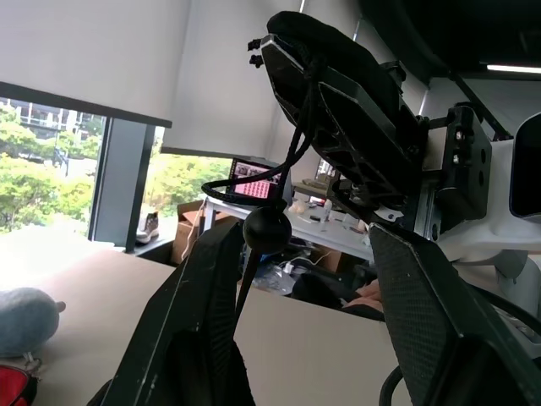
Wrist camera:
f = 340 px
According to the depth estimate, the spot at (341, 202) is 17.4 cm from the camera.
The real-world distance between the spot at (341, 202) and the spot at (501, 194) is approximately 7.1 cm.
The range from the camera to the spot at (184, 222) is 102.2 cm.
